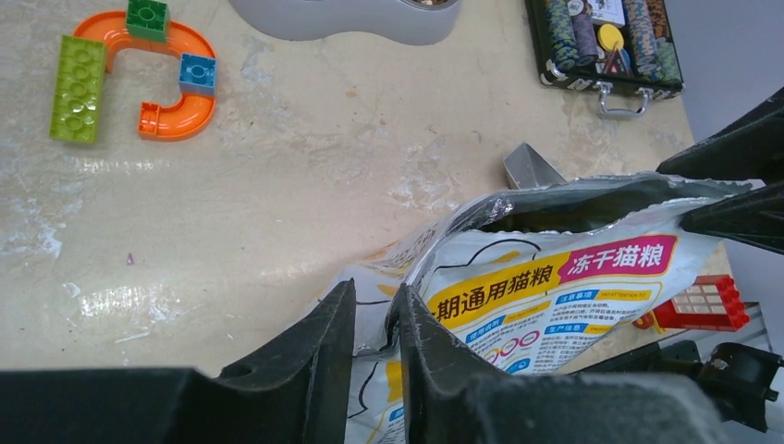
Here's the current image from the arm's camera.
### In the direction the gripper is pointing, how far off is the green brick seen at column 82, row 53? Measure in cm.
27.7 centimetres.

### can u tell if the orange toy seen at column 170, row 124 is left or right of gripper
Left.

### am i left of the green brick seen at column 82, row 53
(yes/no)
No.

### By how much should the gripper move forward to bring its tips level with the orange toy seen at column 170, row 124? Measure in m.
0.251 metres.

